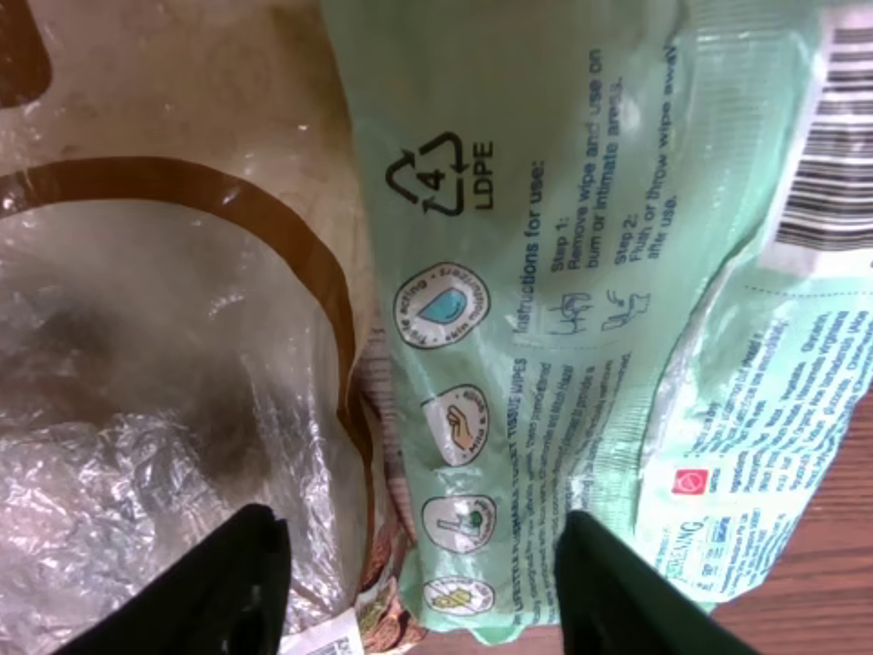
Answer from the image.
After a vertical cut through the gripper's center, which piece, left or right, should I keep to hold on to the barcode located at x=848, y=208?
=> right
If the camera were centred on the green packet located at x=666, y=171 and should pan to centre the barcode located at x=848, y=208, which pan direction would be an error, right or left?
=> left
